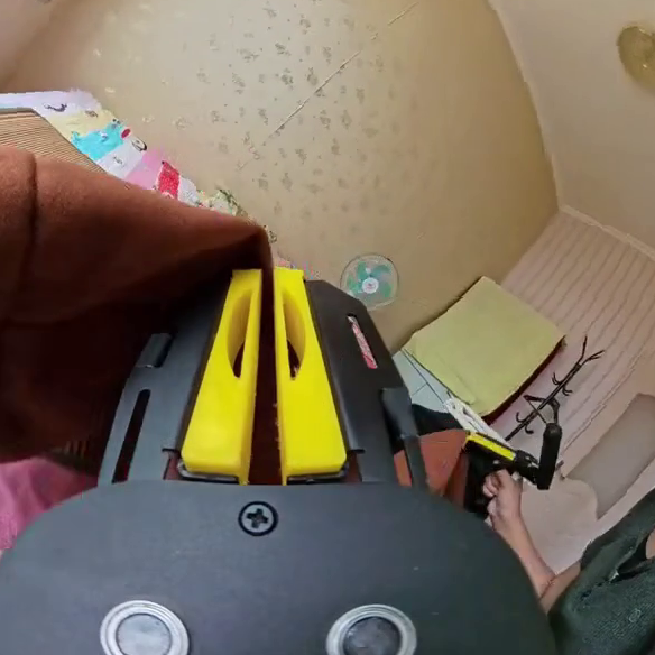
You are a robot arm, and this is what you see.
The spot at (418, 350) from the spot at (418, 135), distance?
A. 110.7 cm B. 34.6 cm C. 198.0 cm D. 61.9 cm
C
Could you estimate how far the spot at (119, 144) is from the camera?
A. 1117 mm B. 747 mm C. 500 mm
A
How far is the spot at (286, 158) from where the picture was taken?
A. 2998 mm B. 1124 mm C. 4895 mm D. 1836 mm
D
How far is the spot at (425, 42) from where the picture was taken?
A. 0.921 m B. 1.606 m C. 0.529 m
B
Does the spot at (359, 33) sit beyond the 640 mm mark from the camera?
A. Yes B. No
A
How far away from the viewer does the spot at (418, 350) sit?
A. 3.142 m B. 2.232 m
A
